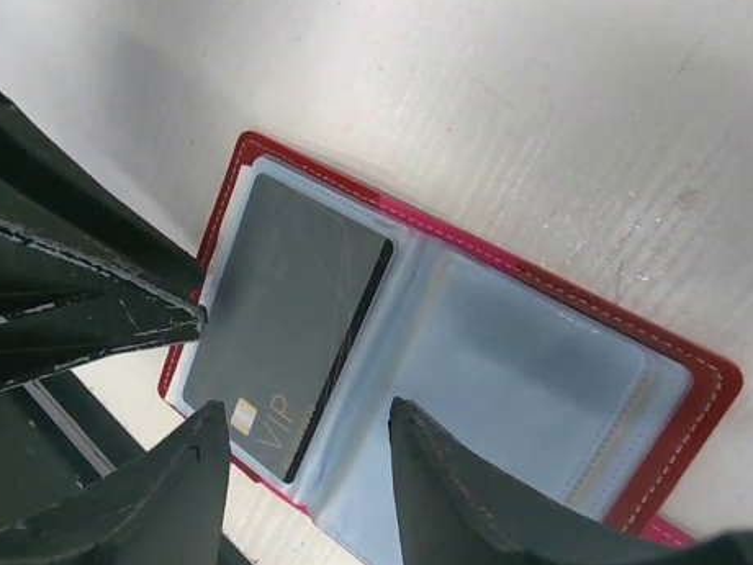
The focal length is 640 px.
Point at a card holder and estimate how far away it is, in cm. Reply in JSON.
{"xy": [588, 402], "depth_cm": 15.7}
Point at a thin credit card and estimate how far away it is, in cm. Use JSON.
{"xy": [305, 267], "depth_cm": 19.6}
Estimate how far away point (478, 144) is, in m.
0.170
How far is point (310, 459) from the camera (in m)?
0.202
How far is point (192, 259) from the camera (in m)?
0.214
